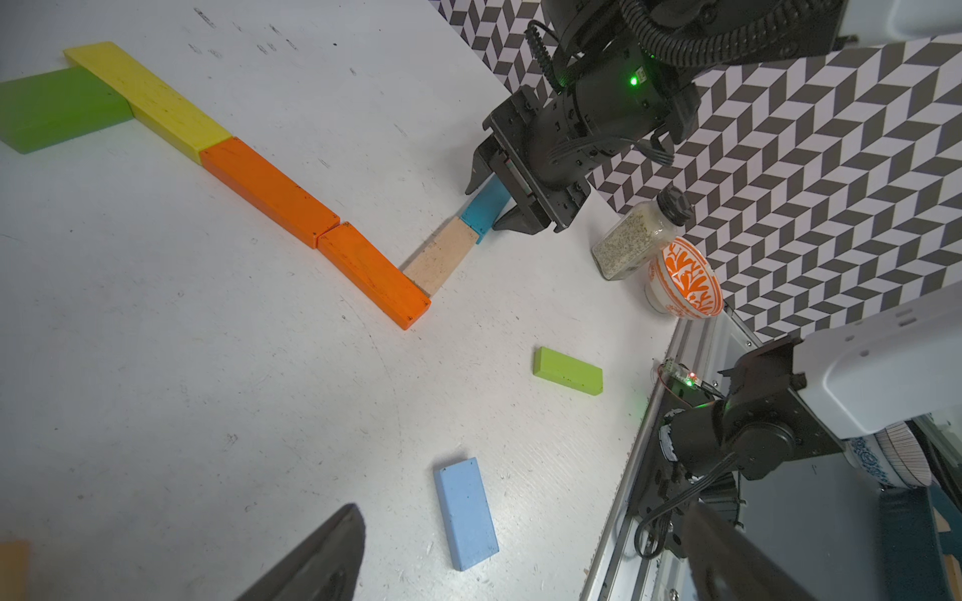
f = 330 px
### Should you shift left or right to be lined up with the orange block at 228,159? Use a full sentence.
The orange block at 228,159 is positioned to the gripper's left.

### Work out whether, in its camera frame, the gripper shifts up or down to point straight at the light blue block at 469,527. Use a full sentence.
From the wrist cam's viewpoint, getting the tool on the light blue block at 469,527 means going down.

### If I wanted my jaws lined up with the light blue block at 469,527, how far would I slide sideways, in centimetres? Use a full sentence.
With respect to the gripper tips, the lateral displacement of the light blue block at 469,527 is 2.5 cm left.

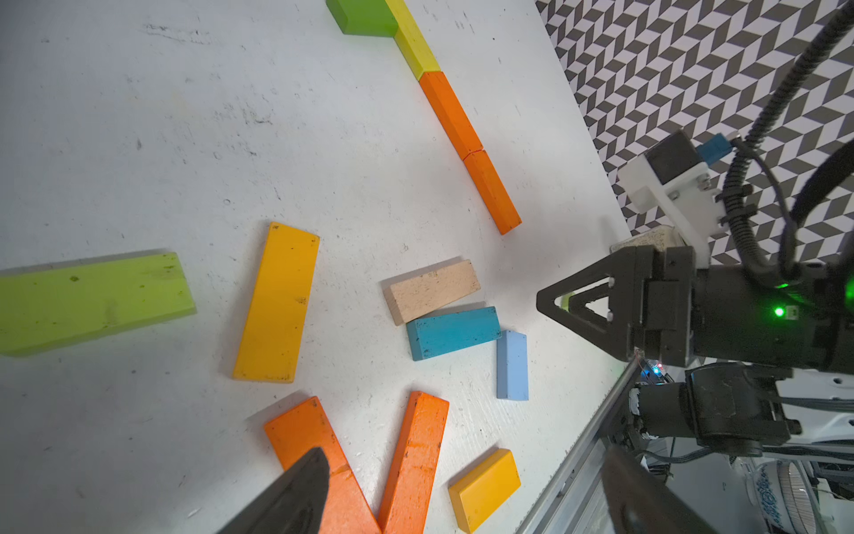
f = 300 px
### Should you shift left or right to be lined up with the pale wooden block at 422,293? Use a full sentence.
The pale wooden block at 422,293 is positioned to the gripper's left.

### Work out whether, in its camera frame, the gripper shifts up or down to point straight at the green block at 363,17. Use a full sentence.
From the wrist cam's viewpoint, getting the tool on the green block at 363,17 means going up.

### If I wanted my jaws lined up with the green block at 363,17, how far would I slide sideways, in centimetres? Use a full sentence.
With respect to the gripper tips, the lateral displacement of the green block at 363,17 is 8.1 cm left.

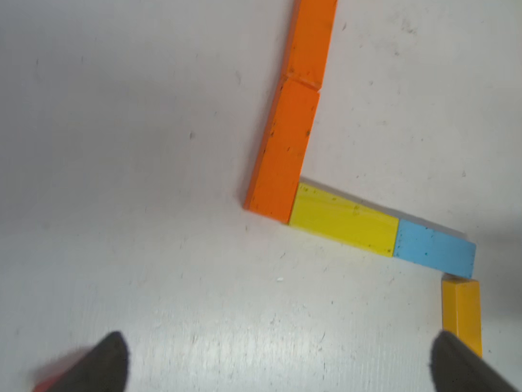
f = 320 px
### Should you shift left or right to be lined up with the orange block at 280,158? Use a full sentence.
The orange block at 280,158 is positioned to the gripper's right.

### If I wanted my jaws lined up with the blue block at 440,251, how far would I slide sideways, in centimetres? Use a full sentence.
With respect to the gripper tips, the lateral displacement of the blue block at 440,251 is 14.7 cm right.

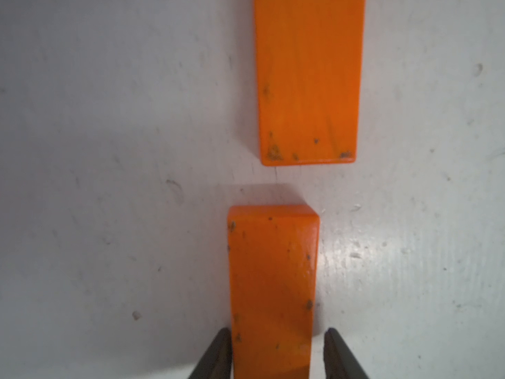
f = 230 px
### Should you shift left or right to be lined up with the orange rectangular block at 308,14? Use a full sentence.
The orange rectangular block at 308,14 is positioned to the gripper's right.

